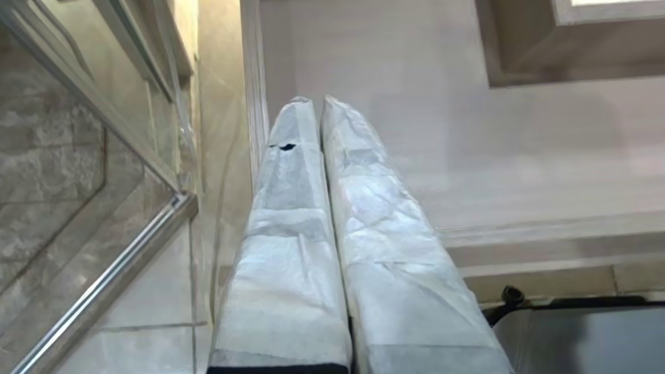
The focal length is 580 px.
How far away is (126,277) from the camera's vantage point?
0.724 m

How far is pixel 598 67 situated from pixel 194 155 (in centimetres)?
49.3

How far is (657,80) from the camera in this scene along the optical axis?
61.9cm

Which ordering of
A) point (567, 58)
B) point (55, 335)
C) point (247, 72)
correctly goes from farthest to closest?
point (55, 335) > point (567, 58) > point (247, 72)

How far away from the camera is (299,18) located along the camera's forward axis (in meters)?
0.587

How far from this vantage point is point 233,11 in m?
0.840

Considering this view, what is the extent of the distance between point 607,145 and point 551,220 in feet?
0.328

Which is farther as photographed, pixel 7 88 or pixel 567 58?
pixel 7 88

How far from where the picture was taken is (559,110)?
601mm

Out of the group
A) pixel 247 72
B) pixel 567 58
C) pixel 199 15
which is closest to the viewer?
pixel 247 72

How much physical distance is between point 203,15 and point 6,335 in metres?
0.516

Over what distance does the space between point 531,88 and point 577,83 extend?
0.154 ft

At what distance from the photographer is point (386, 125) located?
0.577m

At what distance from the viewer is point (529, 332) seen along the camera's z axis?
0.578m

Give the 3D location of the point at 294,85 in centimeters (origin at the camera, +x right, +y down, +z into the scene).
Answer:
(-4.0, -10.1, 57.1)

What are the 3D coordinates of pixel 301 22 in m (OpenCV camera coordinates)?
(-0.035, -0.169, 0.586)

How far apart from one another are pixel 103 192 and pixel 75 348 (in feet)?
0.662

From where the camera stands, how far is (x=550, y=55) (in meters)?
0.561

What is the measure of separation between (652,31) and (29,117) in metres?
0.732

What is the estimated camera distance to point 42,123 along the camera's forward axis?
75.3 cm

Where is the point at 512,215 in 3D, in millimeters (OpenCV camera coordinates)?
(167, 26, 575)

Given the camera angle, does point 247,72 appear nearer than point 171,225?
Yes

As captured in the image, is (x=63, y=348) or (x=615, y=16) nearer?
(x=615, y=16)
